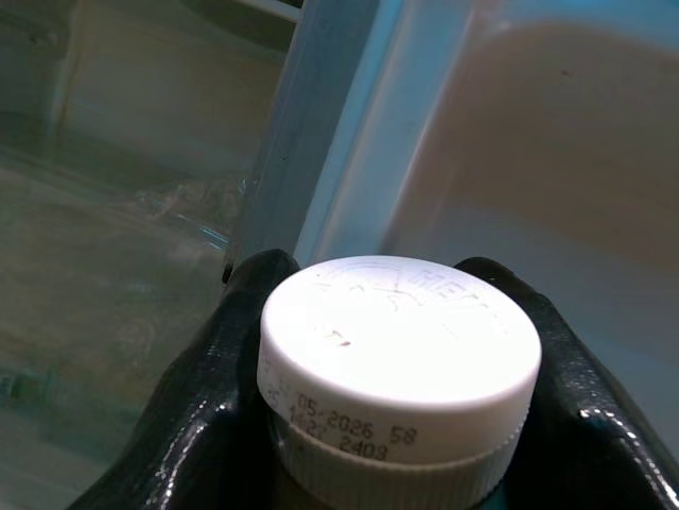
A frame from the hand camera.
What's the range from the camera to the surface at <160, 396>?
5.6 cm, roughly.
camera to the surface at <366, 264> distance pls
It's about 7.3 cm away.
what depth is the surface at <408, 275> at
Approximately 7.1 cm.
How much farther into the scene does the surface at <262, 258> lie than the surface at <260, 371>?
It's 2.9 cm farther away.
